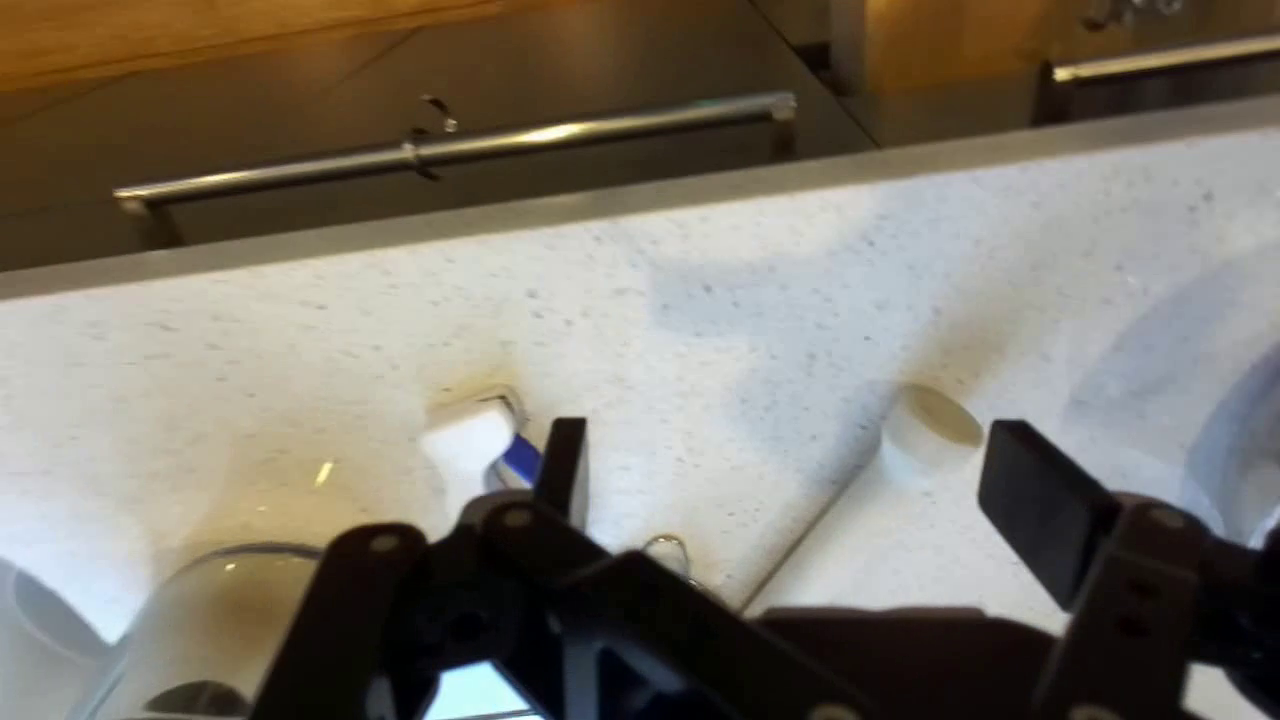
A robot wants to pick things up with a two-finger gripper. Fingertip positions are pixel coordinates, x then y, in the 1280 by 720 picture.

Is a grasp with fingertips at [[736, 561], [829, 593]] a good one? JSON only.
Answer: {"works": false, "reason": "off_balance"}

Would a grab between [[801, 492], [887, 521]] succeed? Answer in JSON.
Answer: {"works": true}

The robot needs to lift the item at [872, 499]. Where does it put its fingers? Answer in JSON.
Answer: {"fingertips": [[804, 462], [922, 506]]}

